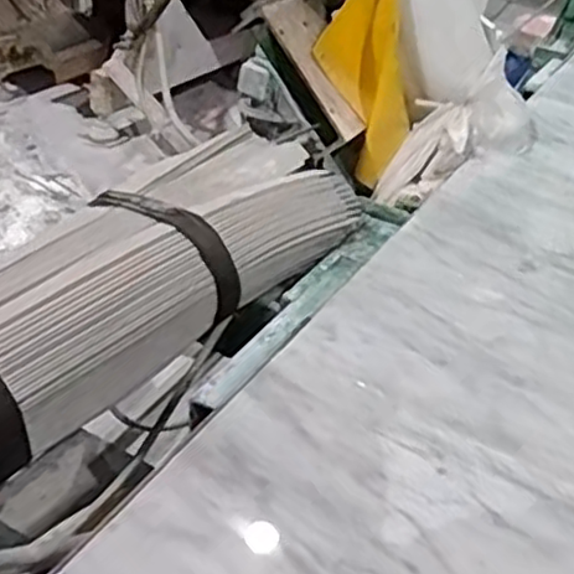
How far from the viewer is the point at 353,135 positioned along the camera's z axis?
1.491 metres

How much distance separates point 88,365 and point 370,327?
364 mm

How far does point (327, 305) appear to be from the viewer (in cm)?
104.5

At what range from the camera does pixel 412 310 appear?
1.047m

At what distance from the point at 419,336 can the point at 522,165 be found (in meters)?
0.590

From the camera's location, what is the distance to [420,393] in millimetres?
914

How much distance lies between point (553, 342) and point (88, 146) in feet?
6.560

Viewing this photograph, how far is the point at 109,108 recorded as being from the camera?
270.2 centimetres

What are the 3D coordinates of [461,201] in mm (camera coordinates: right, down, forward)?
(292, -143, 1309)

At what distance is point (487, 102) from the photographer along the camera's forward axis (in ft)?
4.780

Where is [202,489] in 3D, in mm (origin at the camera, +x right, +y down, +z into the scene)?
(-79, 190, 768)

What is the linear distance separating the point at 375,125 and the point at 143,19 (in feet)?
4.365

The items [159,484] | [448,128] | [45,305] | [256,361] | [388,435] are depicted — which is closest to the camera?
[159,484]

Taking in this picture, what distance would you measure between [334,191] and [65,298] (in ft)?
1.589

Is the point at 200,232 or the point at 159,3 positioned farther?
the point at 159,3

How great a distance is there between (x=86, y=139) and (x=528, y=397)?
208.8cm

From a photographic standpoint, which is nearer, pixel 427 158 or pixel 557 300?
pixel 557 300

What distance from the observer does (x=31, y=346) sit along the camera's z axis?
1.020m

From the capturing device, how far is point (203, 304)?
1154mm

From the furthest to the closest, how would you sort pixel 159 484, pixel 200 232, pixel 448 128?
pixel 448 128 > pixel 200 232 > pixel 159 484

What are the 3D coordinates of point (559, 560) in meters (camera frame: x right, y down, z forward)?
(0.251, 0.251, 0.736)

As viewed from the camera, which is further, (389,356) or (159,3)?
(159,3)

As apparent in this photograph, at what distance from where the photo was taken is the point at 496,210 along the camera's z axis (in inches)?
51.07
